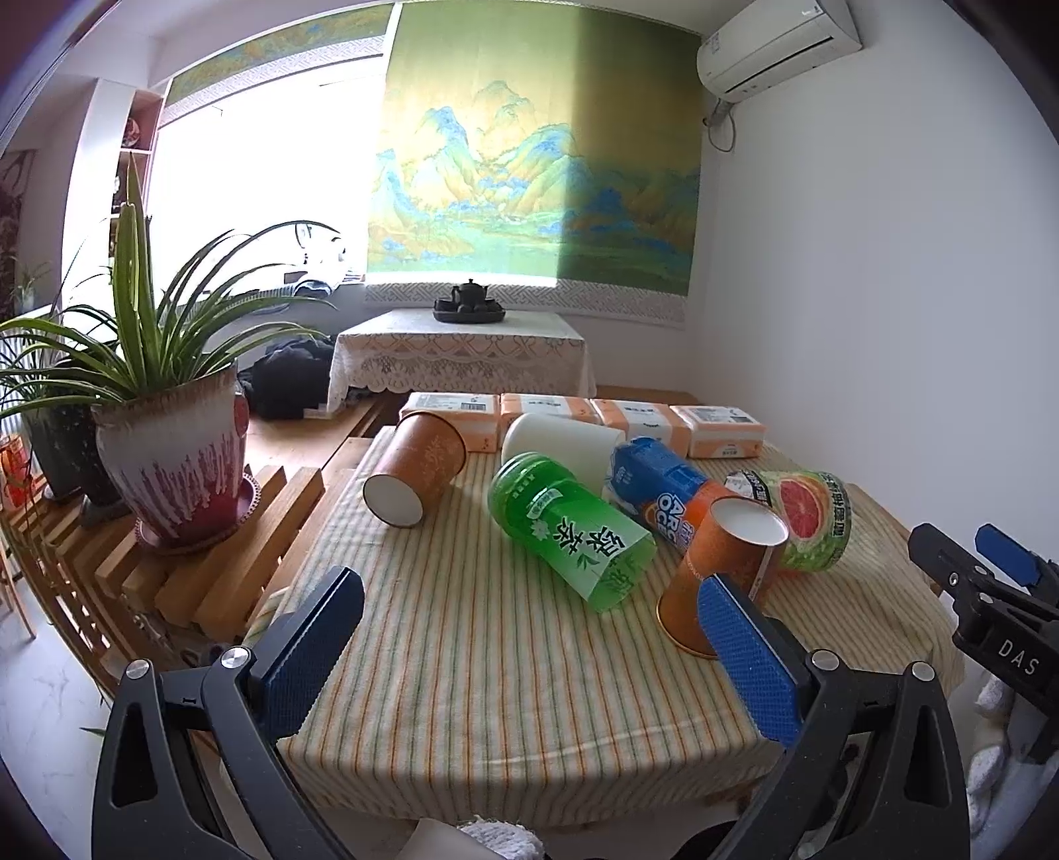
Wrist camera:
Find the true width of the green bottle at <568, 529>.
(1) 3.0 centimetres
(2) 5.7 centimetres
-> 2
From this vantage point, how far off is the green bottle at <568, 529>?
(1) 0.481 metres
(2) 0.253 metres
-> 2
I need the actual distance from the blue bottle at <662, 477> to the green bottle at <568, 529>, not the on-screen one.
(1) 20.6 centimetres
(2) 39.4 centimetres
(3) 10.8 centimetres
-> 3
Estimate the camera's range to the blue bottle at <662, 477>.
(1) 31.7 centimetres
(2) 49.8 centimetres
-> 1
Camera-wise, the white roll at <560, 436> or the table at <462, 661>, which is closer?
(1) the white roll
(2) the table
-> 2
